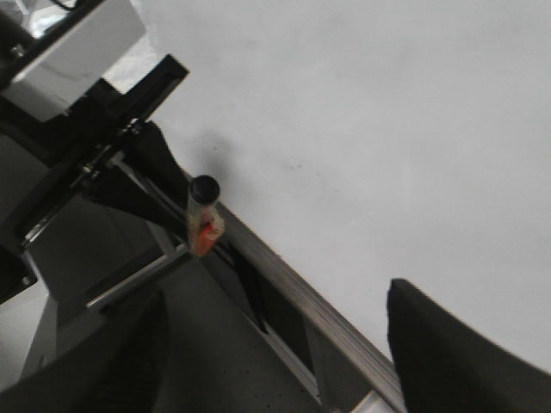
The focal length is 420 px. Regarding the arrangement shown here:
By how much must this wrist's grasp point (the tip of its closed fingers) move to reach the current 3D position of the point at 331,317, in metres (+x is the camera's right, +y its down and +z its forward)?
(0.035, 0.052, 0.177)

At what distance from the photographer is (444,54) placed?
27.3 cm

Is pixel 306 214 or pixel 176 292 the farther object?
pixel 176 292

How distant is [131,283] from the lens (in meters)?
1.368

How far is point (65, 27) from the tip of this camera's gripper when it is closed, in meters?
0.152

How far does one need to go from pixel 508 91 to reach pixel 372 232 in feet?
0.388

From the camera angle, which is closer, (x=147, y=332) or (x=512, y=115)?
(x=147, y=332)

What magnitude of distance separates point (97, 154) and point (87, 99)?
33mm

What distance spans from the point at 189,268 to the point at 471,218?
4.041 feet

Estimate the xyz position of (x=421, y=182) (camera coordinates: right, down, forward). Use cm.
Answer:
(9.2, -1.0, 27.3)

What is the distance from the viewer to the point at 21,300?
46.6 cm

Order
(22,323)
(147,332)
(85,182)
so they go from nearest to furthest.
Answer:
1. (147,332)
2. (85,182)
3. (22,323)

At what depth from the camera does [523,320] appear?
228 millimetres

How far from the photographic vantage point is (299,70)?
0.349m

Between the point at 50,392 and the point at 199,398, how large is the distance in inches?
46.62

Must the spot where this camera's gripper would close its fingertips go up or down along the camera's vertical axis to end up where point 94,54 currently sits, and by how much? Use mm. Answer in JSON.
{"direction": "up", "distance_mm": 95}

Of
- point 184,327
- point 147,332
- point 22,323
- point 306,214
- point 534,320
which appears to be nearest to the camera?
point 147,332

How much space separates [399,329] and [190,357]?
121.3 cm

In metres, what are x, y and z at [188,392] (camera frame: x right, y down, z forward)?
(-0.242, 0.524, 1.140)

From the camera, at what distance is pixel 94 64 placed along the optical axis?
0.190 m

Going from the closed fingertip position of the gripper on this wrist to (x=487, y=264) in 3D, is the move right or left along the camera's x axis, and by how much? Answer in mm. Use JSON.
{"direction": "right", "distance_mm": 118}

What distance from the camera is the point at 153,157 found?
0.272 metres

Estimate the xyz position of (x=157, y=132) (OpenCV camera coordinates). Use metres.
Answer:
(-0.079, -0.042, 0.274)

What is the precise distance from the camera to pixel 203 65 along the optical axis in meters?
0.433

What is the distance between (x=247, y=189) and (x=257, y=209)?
0.076 ft

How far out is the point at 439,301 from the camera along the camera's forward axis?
257 millimetres
